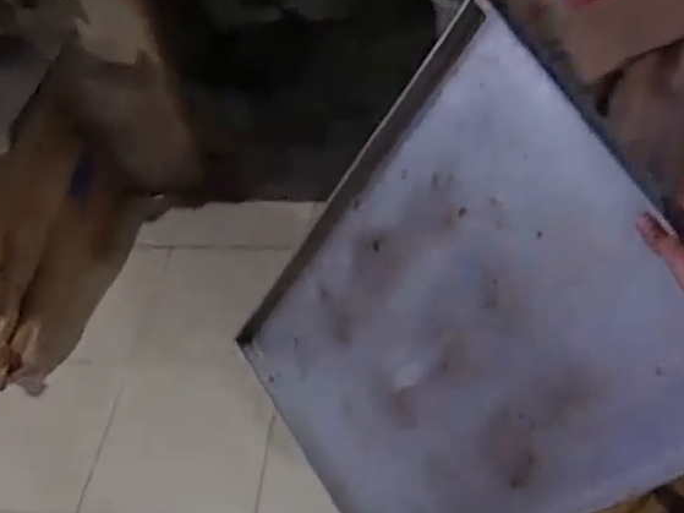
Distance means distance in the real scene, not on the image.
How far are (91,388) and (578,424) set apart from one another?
1362 mm

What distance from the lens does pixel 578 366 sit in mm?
717

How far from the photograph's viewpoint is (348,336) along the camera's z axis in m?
0.989

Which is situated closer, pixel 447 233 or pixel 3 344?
pixel 447 233

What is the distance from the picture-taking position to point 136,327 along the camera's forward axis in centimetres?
204.5

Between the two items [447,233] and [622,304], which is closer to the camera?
[622,304]

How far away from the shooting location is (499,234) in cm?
74.3

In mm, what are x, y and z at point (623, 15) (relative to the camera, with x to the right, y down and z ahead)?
(388, -333, 1020)

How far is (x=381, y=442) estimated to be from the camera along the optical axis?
3.290 ft

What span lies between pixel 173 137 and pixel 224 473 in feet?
3.067

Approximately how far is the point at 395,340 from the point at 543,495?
252 millimetres

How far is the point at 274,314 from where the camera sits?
107.6 cm

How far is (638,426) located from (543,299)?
0.149 m

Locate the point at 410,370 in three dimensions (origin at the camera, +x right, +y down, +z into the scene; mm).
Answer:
(86, 142, 936)

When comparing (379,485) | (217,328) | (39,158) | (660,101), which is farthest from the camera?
(217,328)

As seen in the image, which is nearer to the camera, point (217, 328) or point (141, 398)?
point (141, 398)

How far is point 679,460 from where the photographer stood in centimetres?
68.0

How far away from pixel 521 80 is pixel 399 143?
0.185 metres

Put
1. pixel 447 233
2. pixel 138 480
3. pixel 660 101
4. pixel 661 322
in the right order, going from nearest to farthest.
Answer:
pixel 661 322 → pixel 447 233 → pixel 660 101 → pixel 138 480

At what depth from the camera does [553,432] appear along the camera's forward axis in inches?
30.57

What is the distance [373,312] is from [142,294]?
1258 millimetres

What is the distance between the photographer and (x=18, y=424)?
5.818 ft

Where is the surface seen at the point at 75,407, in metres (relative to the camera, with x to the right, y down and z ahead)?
(-0.623, 0.353, 1.813)
